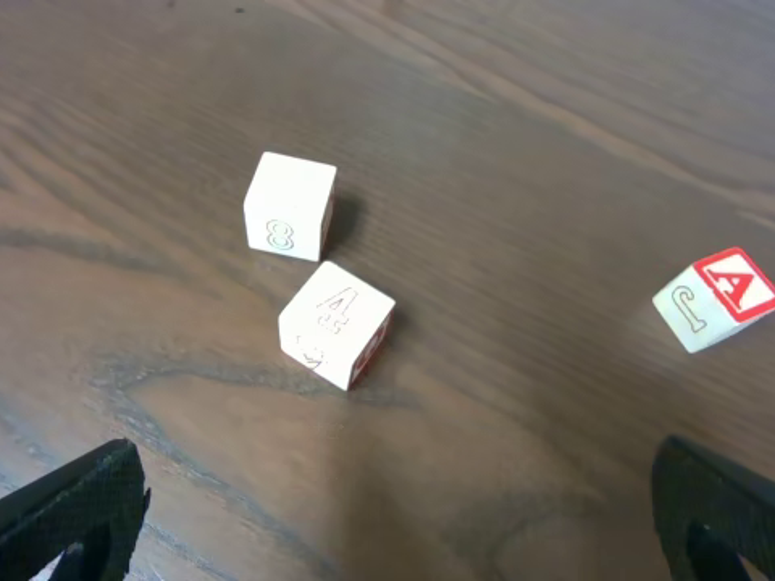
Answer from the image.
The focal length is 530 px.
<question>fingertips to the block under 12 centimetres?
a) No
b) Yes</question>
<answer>a) No</answer>
